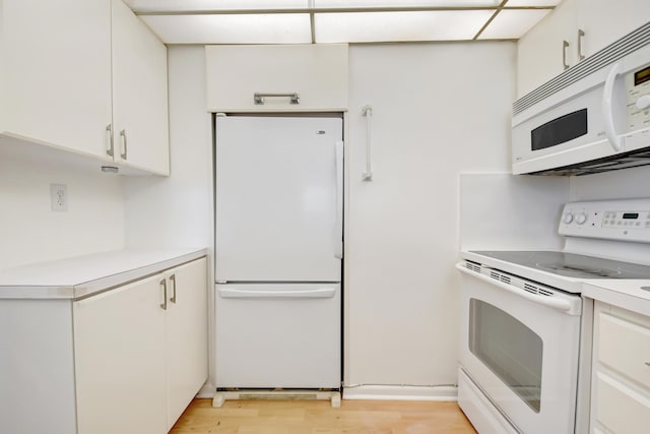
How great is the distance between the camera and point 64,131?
3.28 feet

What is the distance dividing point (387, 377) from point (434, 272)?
26.1 inches

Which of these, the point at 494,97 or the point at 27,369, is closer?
the point at 27,369

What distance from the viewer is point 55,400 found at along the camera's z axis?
0.80 meters

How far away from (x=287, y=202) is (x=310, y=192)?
14 cm

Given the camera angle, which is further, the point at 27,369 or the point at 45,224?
the point at 45,224

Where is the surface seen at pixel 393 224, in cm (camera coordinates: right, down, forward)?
(40, 4, 169)

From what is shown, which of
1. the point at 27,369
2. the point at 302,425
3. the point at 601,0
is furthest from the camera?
the point at 302,425

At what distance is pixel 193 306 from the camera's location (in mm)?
1521

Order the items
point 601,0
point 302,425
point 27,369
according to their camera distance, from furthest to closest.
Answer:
point 302,425 → point 601,0 → point 27,369

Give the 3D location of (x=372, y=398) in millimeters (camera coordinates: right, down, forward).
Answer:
(271, 1045, 1687)

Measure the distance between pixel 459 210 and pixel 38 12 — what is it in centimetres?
192

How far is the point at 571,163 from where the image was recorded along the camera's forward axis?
3.86 feet

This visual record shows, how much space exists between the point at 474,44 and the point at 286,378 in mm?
2169

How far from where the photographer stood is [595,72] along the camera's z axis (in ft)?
3.44

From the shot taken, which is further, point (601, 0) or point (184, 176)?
point (184, 176)

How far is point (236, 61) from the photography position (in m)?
1.64

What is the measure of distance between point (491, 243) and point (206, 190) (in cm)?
168

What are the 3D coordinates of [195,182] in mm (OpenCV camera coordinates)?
(-762, -203, 1727)

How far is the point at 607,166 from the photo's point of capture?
4.21 ft

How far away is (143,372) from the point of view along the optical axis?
3.63 ft

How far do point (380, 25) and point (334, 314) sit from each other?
1.55 m

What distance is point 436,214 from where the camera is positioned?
66.6 inches
